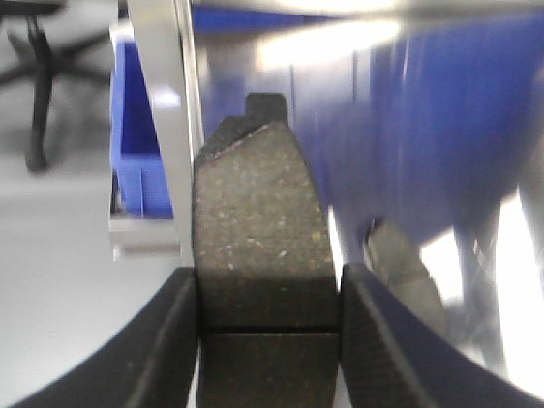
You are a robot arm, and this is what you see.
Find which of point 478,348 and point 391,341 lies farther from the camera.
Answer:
Point 478,348
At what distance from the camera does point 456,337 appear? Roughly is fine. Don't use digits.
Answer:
Thirty-two centimetres
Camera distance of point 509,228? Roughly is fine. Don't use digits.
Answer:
Thirty-eight centimetres
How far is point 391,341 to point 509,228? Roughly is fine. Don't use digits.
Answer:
Thirty-four centimetres
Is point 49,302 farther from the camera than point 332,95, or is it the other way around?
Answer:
Point 49,302
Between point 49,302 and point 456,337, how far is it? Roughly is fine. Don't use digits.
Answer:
One hundred five centimetres
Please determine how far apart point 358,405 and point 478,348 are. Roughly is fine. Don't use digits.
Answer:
Twenty-five centimetres
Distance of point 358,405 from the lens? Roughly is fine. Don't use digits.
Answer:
Ten centimetres
